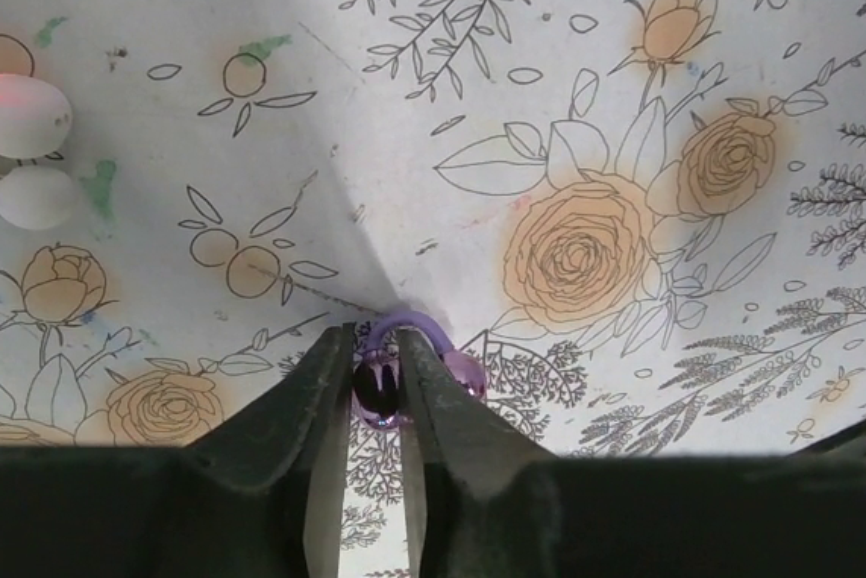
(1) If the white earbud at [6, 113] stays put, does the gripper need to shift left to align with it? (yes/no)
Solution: yes
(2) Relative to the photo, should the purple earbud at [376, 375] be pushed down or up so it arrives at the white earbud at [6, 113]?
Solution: up
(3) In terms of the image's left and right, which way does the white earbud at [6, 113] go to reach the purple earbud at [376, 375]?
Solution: right
